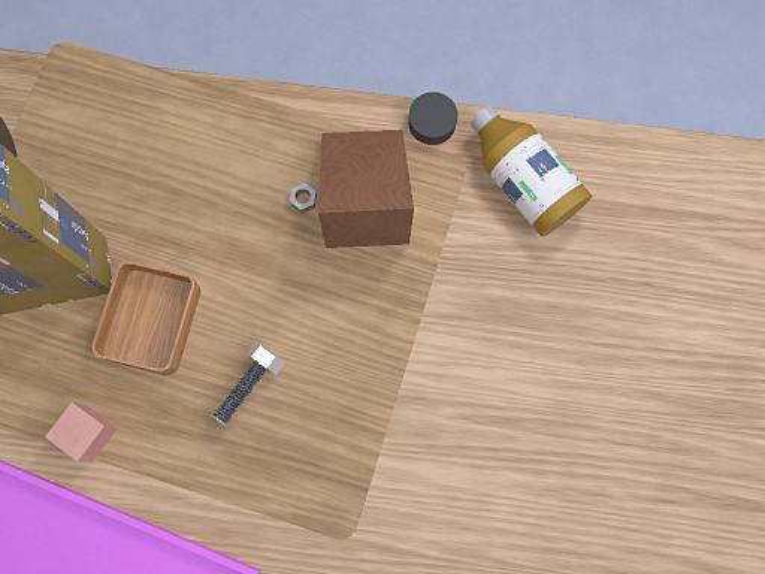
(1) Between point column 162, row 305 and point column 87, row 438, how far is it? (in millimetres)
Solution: 150
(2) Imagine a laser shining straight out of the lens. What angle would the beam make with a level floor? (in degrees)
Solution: 76
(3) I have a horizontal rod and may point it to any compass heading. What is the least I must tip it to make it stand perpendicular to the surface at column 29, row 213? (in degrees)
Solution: 0
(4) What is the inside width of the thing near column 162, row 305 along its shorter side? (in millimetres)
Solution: 75
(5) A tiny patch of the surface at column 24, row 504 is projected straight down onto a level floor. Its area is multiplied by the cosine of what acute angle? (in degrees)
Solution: 0
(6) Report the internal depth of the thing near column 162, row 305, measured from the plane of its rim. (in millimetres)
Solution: 27
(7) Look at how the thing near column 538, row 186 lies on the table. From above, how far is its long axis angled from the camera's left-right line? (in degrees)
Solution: 53
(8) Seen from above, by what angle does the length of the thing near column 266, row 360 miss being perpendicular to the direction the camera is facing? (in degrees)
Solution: 54
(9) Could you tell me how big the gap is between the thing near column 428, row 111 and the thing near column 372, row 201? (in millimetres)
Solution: 7
